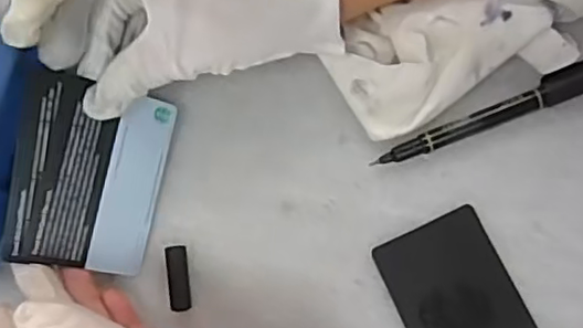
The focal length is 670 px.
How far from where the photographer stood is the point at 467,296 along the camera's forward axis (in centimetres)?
30.9

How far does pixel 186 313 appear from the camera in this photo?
32.1 centimetres

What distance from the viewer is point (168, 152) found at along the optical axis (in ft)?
1.112

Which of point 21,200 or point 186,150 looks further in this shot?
point 186,150

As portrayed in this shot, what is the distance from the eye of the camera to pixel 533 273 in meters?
0.310

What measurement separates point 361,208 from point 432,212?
0.034 metres

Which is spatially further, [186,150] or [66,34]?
[186,150]

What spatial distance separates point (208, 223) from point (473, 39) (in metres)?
0.154

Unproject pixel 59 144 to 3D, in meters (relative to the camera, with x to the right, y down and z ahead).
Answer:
(-0.104, -0.009, 0.315)

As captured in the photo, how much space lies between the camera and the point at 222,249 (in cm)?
32.9

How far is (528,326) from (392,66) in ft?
0.451

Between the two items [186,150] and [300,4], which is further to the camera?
[186,150]

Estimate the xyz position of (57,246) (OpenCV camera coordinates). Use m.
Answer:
(-0.105, 0.038, 0.315)

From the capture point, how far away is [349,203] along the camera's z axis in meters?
0.328

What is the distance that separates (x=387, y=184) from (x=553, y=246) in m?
0.085

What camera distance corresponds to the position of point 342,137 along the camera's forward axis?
0.337 m

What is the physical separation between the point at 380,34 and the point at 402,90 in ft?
0.110

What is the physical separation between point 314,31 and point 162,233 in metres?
0.121

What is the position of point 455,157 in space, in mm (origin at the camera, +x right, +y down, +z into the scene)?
(80, -3, 323)

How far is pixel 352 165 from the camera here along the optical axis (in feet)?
1.089

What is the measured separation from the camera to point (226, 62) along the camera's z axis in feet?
1.004
